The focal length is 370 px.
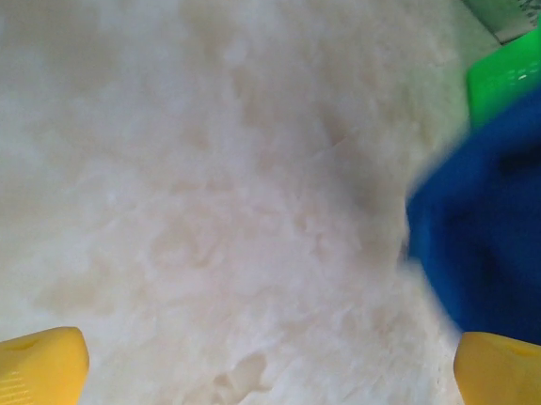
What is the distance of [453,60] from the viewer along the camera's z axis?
48.5 centimetres

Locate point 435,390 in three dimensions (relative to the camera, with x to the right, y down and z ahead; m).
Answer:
(0.172, 0.197, 0.379)

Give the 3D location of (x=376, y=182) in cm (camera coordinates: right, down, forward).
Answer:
(9.6, -1.8, 33.7)

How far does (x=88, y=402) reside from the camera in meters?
0.162

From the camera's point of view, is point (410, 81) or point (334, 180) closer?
point (334, 180)

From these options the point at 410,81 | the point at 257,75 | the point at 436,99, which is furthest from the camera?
the point at 436,99

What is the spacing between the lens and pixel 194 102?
0.704 feet

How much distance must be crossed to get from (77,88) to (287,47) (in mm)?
155

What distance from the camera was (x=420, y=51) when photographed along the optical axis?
420 mm

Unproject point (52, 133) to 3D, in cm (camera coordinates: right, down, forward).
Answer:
(-9.7, -3.1, 16.3)

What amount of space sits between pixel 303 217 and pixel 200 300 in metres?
0.099

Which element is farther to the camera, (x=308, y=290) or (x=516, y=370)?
(x=308, y=290)

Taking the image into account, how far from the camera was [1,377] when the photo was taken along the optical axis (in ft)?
0.215

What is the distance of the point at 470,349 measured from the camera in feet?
0.286

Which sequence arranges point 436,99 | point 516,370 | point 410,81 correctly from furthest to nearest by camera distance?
point 436,99 → point 410,81 → point 516,370

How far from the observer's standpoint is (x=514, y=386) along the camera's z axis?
73 mm

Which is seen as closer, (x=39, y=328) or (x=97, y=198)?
(x=39, y=328)

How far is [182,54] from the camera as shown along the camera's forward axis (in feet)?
0.696

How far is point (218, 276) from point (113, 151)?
8.9 centimetres

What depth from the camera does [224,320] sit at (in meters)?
0.214

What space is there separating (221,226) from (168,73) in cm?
9.1

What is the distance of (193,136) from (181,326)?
0.105 m

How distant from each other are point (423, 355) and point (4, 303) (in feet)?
1.195
